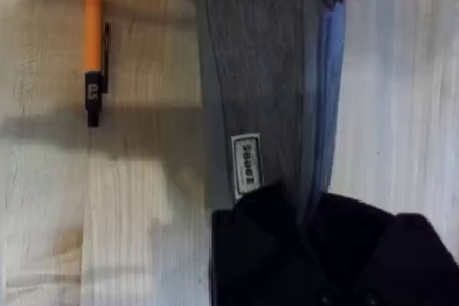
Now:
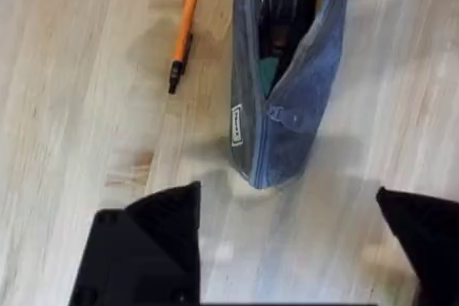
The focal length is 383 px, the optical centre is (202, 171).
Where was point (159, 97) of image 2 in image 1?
[73, 135]
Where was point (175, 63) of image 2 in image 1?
[90, 76]
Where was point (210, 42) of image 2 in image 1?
[140, 31]
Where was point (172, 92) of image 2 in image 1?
[94, 124]
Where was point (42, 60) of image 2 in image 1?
out of view
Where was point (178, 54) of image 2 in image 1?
[91, 61]
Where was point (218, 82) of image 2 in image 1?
[166, 96]
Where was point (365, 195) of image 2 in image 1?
hidden
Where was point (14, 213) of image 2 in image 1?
out of view
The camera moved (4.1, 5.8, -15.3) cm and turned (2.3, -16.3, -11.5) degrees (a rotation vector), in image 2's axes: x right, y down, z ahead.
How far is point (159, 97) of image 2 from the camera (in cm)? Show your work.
In image 1: (73, 135)
Lens distortion: small
Without the rotation = (73, 135) rotated by (-2.3, 16.3, 11.5) degrees = (194, 139)
Shift in y = 139 − 97 = 42 px
Pixels from centre = 139 − 171 = -32 px
Depth = (focal length × move down − pixels from centre × move ahead) / shift = (383 × 5.8 − (-32) × (-15.3)) / 42 = (2221.4 − 489.6) / 42 = 1731.8 / 42 = 41.2 cm
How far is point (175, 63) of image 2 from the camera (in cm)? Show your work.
In image 1: (90, 76)
Lens distortion: small
Without the rotation = (90, 76) rotated by (-2.3, 16.3, 11.5) degrees = (220, 86)
Shift in x = 220 − 175 = 45 px
Pixels from centre = 220 − 202 = 18 px
Depth = (focal length × move right − pixels from centre × move ahead) / shift = (383 × 4.1 − 18 × (-15.3)) / 45 = (1570.3 − (-275.4)) / 45 = 1845.7 / 45 = 41.0 cm
